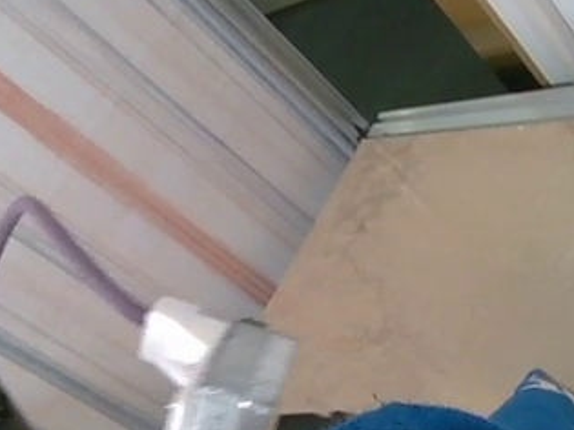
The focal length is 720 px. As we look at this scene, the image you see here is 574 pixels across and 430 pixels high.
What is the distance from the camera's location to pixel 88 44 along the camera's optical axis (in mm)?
802

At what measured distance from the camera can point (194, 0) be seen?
86.5cm

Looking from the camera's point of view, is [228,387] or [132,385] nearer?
[228,387]

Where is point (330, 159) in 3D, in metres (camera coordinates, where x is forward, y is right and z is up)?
(0.989, 0.057, 0.074)

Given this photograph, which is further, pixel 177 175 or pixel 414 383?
pixel 177 175

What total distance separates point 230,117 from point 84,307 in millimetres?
295

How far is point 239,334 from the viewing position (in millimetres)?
224

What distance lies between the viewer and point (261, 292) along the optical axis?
0.94 meters

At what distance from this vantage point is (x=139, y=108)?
83.9 cm

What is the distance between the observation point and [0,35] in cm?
75.0

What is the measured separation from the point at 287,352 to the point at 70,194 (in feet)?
2.06

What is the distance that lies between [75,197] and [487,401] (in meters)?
0.49

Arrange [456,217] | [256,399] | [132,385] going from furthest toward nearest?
[132,385] > [456,217] > [256,399]

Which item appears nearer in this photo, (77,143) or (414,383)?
(414,383)

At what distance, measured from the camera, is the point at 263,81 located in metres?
0.93

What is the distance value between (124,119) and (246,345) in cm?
65.2

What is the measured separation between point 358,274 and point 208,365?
581mm

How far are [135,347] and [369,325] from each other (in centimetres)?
29.4

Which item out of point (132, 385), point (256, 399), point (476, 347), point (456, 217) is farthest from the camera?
point (132, 385)

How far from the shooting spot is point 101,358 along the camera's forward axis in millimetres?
820

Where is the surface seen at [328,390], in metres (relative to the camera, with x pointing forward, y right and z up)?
(0.703, 0.040, -0.174)

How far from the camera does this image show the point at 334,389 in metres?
0.70

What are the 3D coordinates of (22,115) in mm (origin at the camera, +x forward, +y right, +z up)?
(764, -287, 108)
